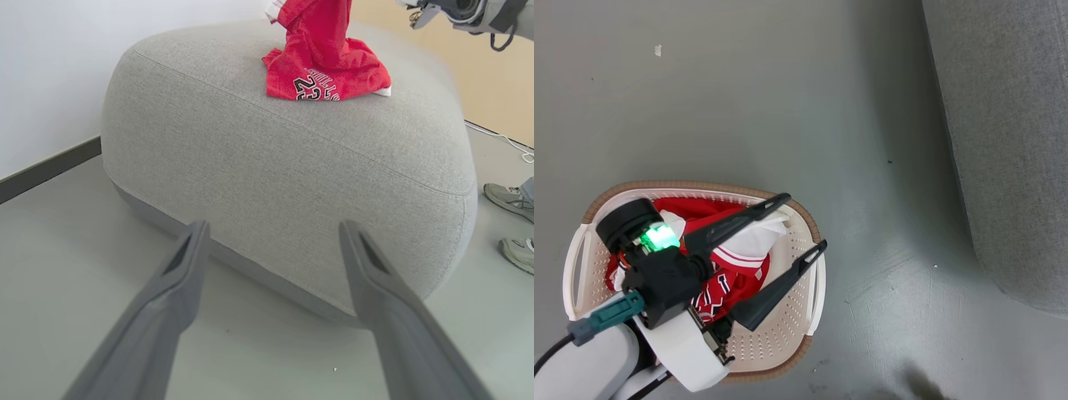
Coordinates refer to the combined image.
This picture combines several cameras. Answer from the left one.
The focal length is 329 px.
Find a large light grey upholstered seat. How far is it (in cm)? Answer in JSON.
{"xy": [287, 153], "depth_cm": 39.8}
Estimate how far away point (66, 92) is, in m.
0.616
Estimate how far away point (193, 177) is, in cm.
45.6
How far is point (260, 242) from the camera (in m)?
0.460
